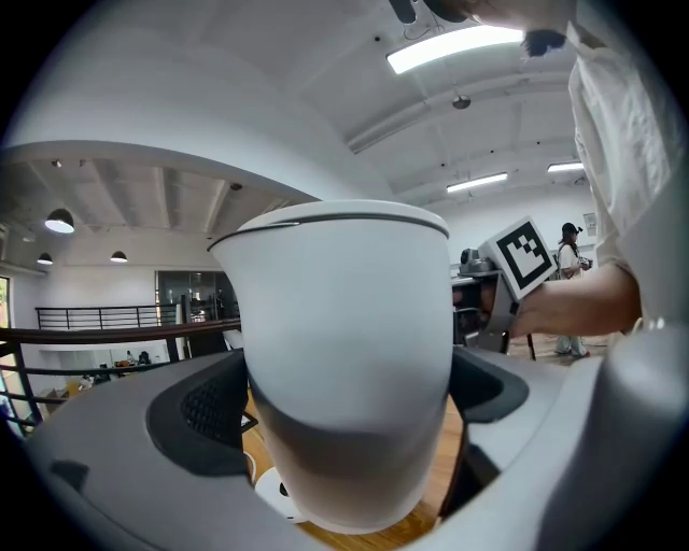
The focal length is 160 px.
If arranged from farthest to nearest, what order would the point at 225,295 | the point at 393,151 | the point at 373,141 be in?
1. the point at 225,295
2. the point at 393,151
3. the point at 373,141

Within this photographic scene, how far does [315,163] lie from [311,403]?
2269 millimetres

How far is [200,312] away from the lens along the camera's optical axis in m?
4.562

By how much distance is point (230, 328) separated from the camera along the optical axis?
37.35 inches

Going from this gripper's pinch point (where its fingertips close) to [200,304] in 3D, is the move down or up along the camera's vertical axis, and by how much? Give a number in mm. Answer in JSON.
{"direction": "down", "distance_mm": 978}

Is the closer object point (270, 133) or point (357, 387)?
point (357, 387)

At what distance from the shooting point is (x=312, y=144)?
173.9 centimetres

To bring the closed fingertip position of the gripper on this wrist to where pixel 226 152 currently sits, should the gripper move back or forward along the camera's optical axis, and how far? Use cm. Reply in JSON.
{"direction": "forward", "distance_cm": 83.3}

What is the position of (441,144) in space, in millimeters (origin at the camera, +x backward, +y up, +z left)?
(-2208, 2351, -1720)

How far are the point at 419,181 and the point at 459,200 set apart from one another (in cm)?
143.4

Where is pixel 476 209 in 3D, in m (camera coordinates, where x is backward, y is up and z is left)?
(-3.526, 1.777, -3.508)

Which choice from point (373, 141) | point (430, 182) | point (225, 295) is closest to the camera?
point (373, 141)

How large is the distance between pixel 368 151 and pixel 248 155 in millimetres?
2207

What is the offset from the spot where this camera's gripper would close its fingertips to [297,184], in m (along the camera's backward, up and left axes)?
(-1.390, 0.979, 0.503)

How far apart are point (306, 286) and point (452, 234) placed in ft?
16.343

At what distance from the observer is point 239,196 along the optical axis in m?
3.379

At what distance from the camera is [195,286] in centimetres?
447.4

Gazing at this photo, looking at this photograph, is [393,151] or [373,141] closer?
[373,141]

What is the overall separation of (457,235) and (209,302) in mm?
8300

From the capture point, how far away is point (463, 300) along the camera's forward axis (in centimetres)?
14.9

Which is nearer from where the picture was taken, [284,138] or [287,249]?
[287,249]

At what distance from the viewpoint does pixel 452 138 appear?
2.051m

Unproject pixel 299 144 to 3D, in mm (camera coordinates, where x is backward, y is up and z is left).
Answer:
(-1581, 1542, 548)

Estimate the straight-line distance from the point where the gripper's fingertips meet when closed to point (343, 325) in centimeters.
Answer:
7.0

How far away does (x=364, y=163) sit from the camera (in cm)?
267.1

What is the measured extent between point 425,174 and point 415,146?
934 mm

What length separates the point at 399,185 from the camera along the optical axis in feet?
11.427
